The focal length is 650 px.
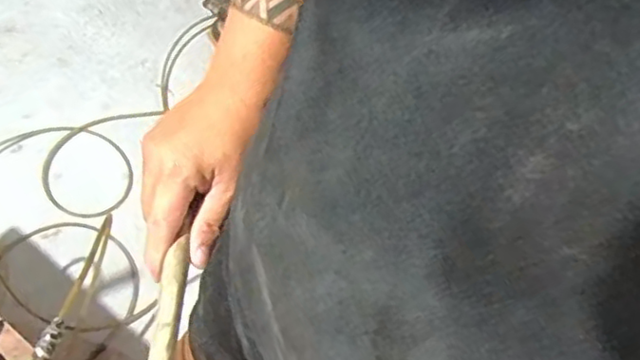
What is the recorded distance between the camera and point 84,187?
1351mm

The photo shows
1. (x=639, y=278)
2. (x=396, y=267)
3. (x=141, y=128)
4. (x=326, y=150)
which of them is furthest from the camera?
(x=141, y=128)

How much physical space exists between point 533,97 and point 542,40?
1.6 cm

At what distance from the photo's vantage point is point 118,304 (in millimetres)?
1216

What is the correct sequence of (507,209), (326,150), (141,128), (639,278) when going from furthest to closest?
(141,128) > (326,150) > (507,209) > (639,278)

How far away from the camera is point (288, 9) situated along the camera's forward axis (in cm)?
44.4

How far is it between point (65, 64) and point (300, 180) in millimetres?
1414

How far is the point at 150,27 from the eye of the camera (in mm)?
1618

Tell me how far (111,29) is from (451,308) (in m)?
1.55

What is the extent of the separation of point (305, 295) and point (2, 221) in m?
1.17

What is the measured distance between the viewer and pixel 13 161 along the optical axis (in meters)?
1.33

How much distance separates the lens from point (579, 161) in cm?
19.2

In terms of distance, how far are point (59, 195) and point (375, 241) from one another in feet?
4.02

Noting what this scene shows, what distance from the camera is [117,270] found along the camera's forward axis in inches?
48.90

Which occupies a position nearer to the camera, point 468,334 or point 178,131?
point 468,334

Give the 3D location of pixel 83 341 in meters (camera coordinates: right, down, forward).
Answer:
(-0.443, 0.302, 1.134)

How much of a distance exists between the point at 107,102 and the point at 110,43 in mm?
180

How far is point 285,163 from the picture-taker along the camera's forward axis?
297 mm

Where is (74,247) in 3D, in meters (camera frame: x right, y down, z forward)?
(-0.512, 0.139, 1.270)

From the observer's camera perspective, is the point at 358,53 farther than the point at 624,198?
Yes

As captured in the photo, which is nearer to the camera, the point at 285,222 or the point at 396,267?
the point at 396,267

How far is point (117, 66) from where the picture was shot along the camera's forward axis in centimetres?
155.2

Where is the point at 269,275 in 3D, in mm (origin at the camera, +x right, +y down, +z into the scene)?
(-25, 45, 304)
